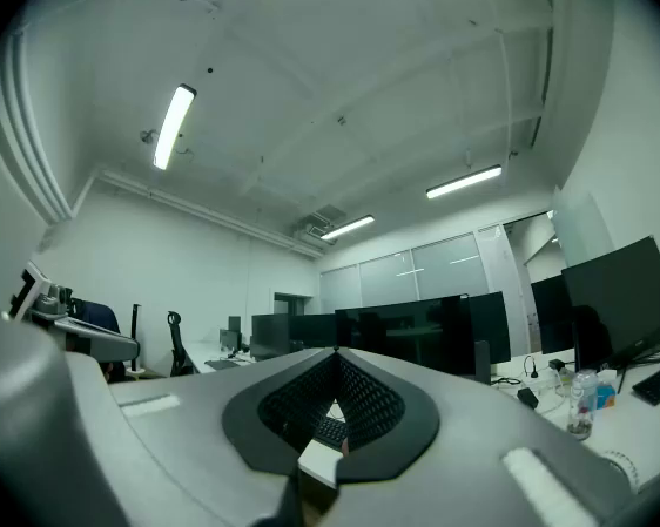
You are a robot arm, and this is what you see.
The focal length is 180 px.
Input: What is the depth value of the spot at pixel 431,296? In meters, please. Number only.
Output: 2.7
Input: How much deeper does the spot at pixel 412,234 sit in the image than the monitor near 422,326? In meters, please. Number only.
Output: 2.5
Input: Which one is more in the foreground, the spot at pixel 456,276 or the spot at pixel 332,274?
Output: spot at pixel 456,276
Input: Camera distance of the spot at pixel 451,243? In meters, please. Number only.
Output: 2.6
Input: depth check: the spot at pixel 267,123 vs the spot at pixel 258,297, which is farther
Output: spot at pixel 258,297
Input: what is distance between the monitor near 422,326 and the spot at pixel 431,296
In meters, please. Number only.
Output: 2.5
Input: Between the spot at pixel 451,243 and the spot at pixel 456,276, how far is it? In meters, please. Number only.
Output: 0.6
